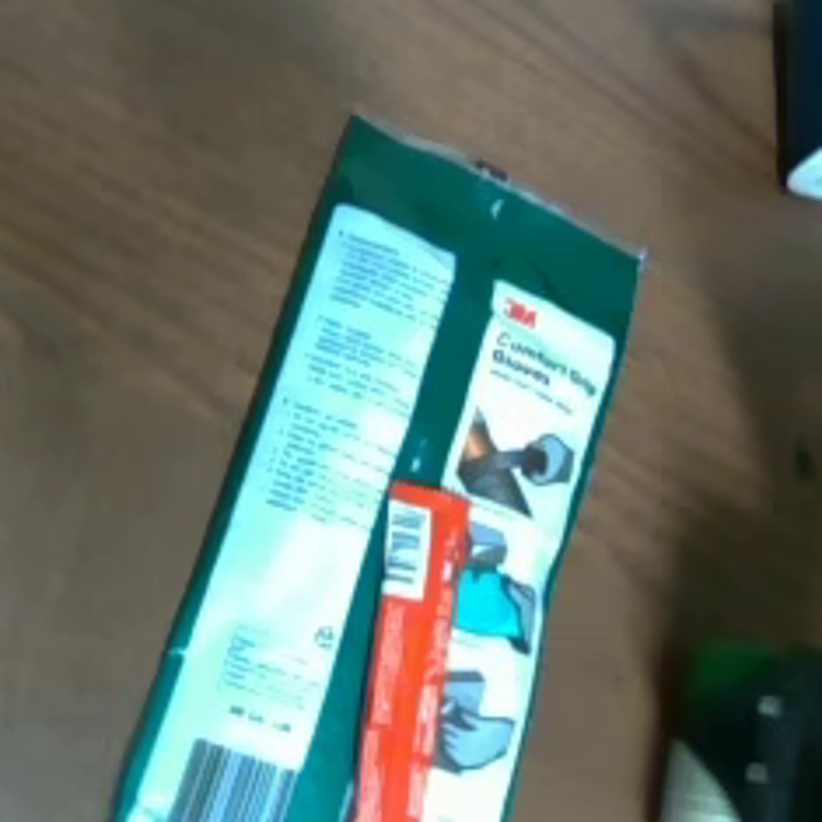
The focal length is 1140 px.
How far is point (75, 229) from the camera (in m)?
0.399
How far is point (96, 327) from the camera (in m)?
0.395
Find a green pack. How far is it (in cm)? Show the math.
Position in the image: (459, 302)
Endpoints: (211, 524), (542, 629)
Apparent size = sqrt((542 - 211)^2 + (629 - 524)^2) = 347 px
Real size: about 12.9 cm
Distance from the camera = focal length * real size / apparent size = 1140 * 12.9 / 347 = 42.4 cm
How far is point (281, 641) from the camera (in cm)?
38.2
